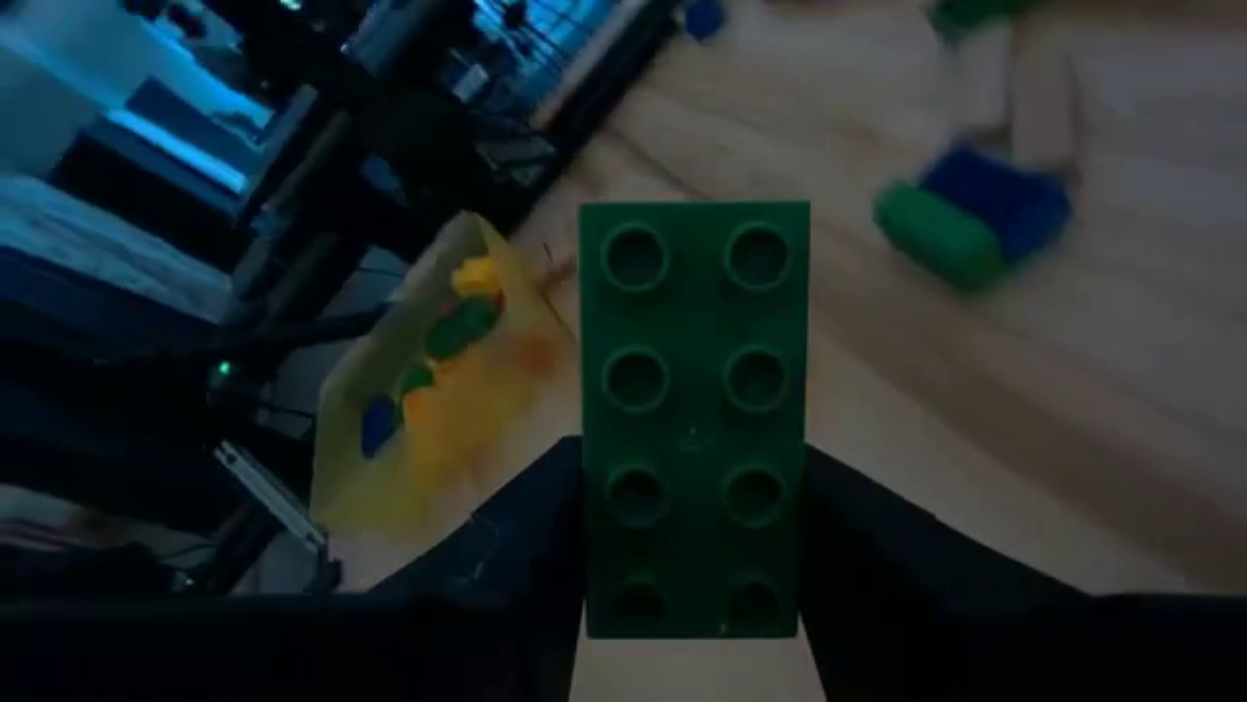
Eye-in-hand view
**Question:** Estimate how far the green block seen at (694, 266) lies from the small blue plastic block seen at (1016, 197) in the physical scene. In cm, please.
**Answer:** 25.8

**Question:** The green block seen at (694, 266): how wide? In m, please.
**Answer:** 0.031

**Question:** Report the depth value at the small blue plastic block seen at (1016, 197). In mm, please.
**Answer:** 278

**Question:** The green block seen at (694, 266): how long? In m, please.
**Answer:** 0.063

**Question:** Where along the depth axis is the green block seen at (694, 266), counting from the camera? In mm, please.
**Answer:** 86

